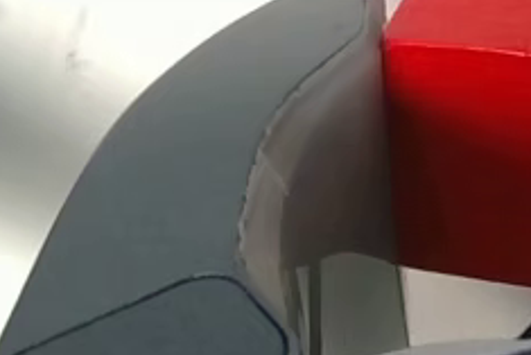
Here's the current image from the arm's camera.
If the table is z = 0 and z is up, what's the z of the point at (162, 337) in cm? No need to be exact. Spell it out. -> Fifteen centimetres.
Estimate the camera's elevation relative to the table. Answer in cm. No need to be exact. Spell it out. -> Nineteen centimetres.
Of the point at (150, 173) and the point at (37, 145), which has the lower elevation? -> The point at (37, 145).
